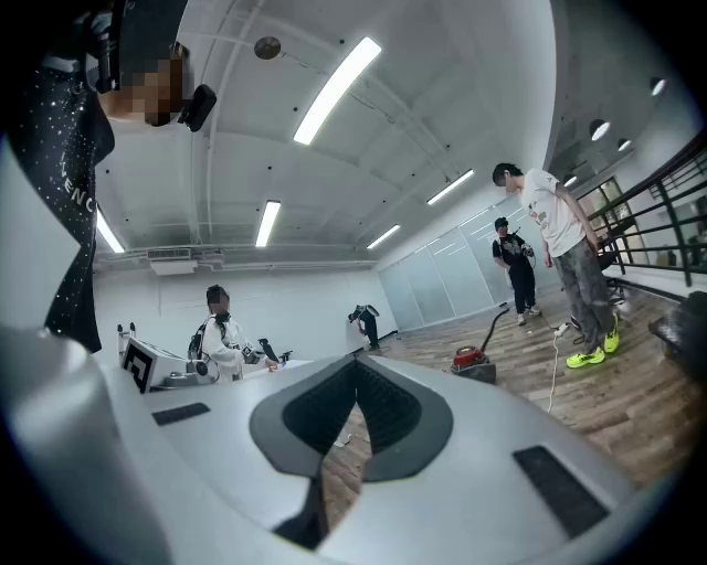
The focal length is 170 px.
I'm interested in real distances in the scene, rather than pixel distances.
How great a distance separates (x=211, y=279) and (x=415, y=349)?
197.87 inches

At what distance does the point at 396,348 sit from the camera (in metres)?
3.973

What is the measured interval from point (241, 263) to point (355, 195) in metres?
3.224

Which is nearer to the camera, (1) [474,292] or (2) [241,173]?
(2) [241,173]

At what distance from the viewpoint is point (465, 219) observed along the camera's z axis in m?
4.059

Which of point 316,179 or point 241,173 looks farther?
point 316,179

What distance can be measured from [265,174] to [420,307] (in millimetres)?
5571

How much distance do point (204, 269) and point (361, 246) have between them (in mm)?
4485

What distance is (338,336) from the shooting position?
4.814 meters

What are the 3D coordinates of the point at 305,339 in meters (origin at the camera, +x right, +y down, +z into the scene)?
(-1.332, 1.617, 4.204)

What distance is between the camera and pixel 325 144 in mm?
2441

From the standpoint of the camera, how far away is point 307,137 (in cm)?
142.7

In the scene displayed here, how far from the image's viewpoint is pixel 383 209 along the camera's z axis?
187.52 inches

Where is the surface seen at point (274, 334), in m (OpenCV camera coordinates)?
(-2.004, 1.394, 3.786)

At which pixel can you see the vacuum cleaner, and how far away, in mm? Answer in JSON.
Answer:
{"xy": [474, 360], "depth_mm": 1082}

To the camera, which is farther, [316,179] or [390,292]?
[390,292]

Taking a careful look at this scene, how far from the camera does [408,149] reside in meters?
2.981

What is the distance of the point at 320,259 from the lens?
5.357 m
